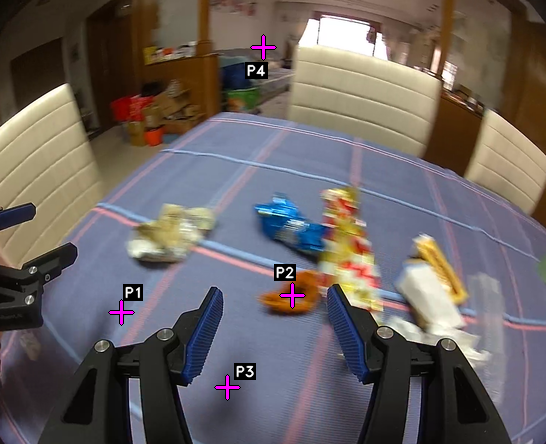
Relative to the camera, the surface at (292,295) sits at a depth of 185 mm.
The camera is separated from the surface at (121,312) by 159 mm.
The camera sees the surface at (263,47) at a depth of 4049 mm.
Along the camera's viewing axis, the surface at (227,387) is 129 mm out.
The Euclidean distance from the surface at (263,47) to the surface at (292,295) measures 5583 mm.
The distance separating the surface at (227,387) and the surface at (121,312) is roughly 114 mm.
